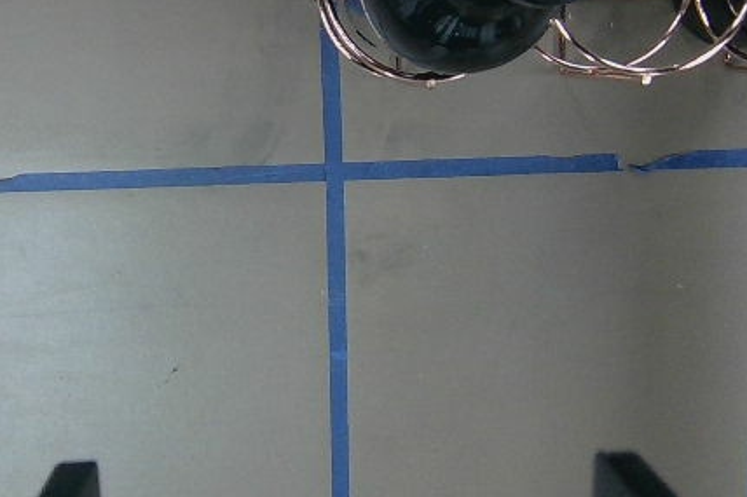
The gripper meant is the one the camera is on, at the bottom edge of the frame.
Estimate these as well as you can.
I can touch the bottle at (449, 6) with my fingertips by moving 4.0 cm to the right, 10.3 cm up and 9.9 cm forward.
